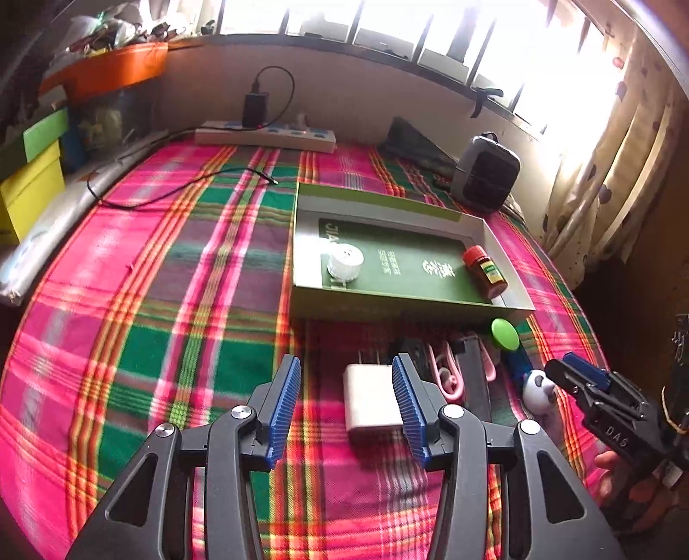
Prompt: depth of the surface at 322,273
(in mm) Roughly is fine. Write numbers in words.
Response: two hundred twenty-three millimetres

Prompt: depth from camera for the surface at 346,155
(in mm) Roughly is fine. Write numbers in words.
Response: four hundred forty millimetres

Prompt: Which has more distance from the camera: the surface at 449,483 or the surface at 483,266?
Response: the surface at 483,266

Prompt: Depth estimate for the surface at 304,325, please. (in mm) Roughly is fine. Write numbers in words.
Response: one hundred eighty-eight millimetres

